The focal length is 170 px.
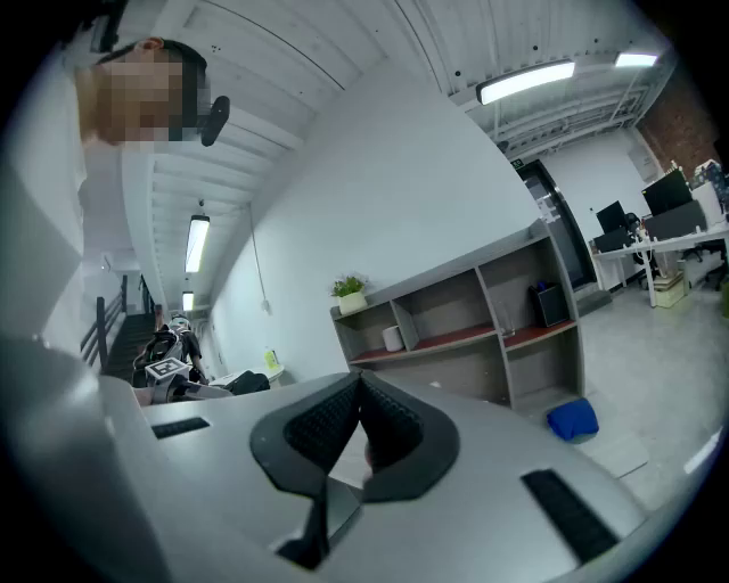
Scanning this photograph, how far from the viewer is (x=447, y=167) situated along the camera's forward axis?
0.60 m

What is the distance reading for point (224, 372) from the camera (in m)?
3.30

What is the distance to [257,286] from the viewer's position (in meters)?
1.60

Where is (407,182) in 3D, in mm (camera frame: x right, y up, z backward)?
(190, 490, -700)

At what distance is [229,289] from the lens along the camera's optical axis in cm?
222.0

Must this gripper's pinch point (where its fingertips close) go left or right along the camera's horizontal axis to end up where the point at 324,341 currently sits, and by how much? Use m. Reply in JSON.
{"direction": "left", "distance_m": 0.265}

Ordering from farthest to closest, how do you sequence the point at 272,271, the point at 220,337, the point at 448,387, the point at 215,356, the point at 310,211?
1. the point at 215,356
2. the point at 220,337
3. the point at 272,271
4. the point at 310,211
5. the point at 448,387

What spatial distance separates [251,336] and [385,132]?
235.0 centimetres

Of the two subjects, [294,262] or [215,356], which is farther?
[215,356]

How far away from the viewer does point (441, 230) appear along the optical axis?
640 mm

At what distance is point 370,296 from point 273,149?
1686 mm

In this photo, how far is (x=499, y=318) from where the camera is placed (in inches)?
19.98

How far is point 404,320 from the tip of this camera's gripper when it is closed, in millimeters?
574

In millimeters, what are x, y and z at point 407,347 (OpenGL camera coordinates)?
(152, -212, -603)

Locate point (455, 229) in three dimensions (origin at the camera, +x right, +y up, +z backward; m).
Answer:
(0.350, 0.238, -0.611)

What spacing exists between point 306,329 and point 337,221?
763mm

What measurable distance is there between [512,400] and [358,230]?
0.96 metres

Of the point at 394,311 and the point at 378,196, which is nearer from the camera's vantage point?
the point at 394,311

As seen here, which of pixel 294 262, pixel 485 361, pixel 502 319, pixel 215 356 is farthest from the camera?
pixel 215 356

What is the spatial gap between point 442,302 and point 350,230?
0.59 meters

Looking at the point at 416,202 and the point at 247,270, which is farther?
the point at 247,270

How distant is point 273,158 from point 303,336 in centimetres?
171.0

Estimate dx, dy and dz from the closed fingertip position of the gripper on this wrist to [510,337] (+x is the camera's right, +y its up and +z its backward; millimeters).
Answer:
(503, -110, -368)

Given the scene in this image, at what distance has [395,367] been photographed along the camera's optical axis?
78.0 cm

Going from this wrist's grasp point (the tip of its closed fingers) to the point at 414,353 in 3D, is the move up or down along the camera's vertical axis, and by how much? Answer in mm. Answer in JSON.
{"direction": "down", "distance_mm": 178}

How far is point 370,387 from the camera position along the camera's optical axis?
0.302 ft

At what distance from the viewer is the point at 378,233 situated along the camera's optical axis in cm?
79.9
